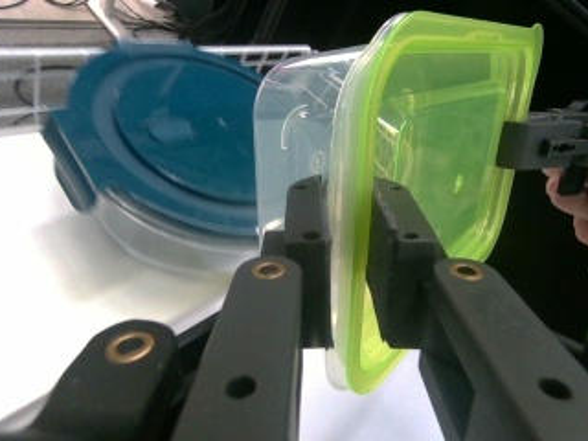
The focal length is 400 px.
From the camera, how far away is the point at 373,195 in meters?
0.10

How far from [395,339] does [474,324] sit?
30 mm

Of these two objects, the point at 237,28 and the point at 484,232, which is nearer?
the point at 484,232

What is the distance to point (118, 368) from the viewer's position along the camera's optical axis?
0.06 metres

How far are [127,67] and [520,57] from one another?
20.1 cm

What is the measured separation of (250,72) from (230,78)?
0.02m

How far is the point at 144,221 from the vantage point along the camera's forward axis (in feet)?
0.58

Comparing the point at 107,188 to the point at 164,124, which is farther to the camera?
the point at 164,124

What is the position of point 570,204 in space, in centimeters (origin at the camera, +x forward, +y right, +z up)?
(24.7, 18.0, 1.0)

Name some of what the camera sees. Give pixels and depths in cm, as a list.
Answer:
- dark blue lid (158, 138): 19.8 cm

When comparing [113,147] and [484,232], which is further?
[484,232]

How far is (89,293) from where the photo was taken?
0.21 meters

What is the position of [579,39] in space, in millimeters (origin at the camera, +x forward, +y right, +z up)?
(912, 687, 436)

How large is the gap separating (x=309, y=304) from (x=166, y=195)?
0.12 metres

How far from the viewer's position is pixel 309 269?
8.2 cm

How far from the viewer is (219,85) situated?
0.25 metres

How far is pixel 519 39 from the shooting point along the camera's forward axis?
0.17 meters

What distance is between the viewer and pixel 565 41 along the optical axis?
3.050ft
